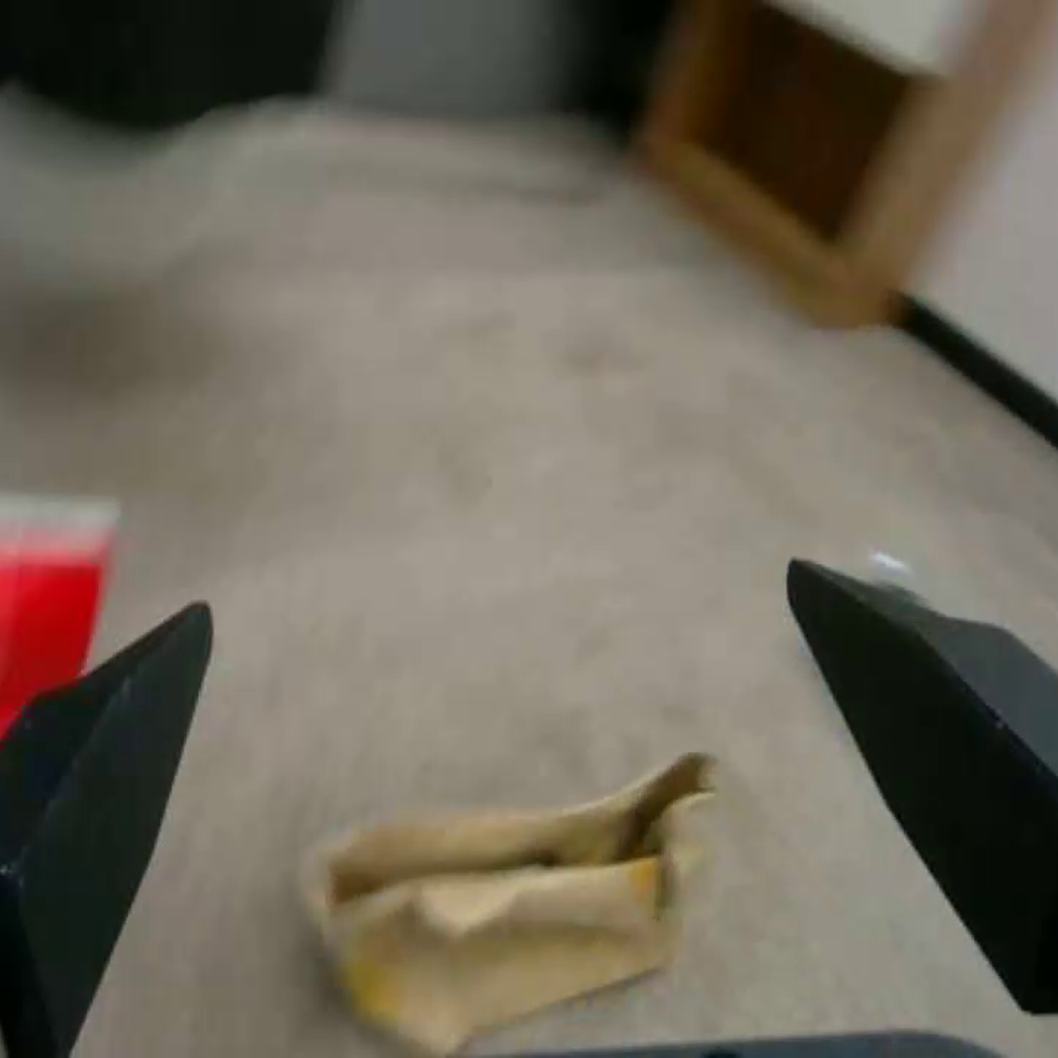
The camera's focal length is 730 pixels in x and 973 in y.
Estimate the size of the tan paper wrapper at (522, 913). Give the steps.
True span: about 16.0 cm
Opposite edges: (328, 957), (682, 878)
Span in the image = sqrt((682 - 328)^2 + (957 - 878)^2) = 363 px
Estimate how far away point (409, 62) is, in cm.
102.0
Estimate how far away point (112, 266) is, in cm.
60.8
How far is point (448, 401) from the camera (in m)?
0.640
